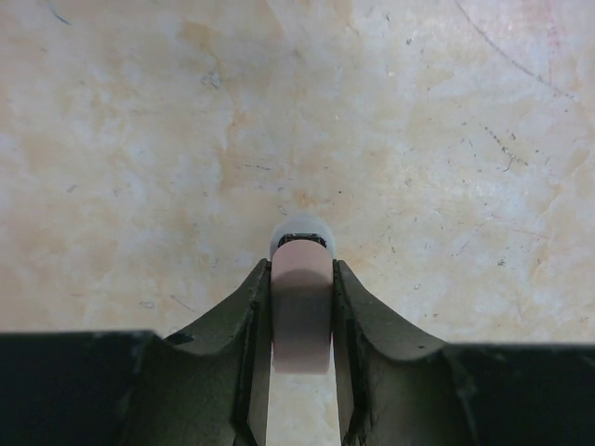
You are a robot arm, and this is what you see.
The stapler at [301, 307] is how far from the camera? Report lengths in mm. 120 mm.
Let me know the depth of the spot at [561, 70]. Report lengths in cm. 19.1 cm.
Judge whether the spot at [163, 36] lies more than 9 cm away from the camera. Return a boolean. True
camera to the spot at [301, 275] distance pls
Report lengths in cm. 11.5 cm.
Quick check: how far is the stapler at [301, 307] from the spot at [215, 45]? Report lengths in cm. 16.3 cm.
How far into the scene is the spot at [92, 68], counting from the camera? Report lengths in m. 0.216 m.
